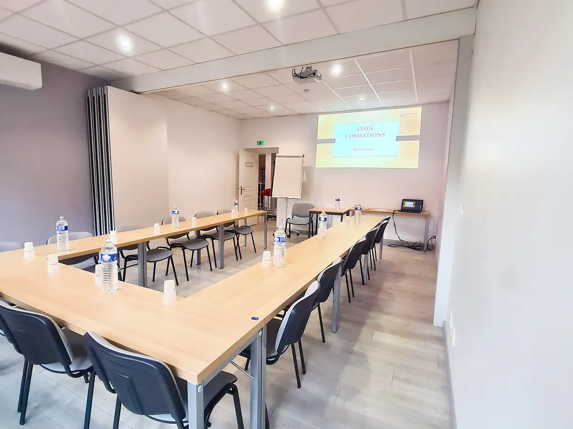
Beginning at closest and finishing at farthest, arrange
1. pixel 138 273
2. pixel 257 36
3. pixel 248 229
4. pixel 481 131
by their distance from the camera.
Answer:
1. pixel 481 131
2. pixel 257 36
3. pixel 138 273
4. pixel 248 229

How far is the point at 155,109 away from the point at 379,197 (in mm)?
4930

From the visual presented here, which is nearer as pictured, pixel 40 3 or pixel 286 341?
pixel 286 341

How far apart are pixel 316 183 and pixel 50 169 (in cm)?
542

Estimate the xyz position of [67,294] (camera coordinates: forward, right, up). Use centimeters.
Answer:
(166, -130, -48)

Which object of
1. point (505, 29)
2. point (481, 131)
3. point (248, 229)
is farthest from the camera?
point (248, 229)

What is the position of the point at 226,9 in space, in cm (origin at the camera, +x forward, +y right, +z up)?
(274, -56, 187)

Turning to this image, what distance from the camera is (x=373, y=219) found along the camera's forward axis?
5.23 meters

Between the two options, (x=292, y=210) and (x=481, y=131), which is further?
(x=292, y=210)

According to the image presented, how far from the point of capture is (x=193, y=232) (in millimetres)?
6403

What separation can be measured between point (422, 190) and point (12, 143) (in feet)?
23.1

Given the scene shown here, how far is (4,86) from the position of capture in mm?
3366

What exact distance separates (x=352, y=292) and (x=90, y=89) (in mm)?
4733

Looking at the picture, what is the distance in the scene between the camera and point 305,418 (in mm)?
1884

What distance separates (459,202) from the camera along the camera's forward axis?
3077 mm

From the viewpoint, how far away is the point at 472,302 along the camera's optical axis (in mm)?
1785

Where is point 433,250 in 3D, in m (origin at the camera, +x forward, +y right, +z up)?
(6.37, 2.79, -0.71)

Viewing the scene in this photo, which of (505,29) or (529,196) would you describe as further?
(505,29)

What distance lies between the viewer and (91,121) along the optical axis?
433cm

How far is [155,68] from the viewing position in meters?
4.22

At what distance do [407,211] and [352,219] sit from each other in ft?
6.52

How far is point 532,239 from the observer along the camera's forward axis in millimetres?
988

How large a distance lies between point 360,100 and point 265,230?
3087mm
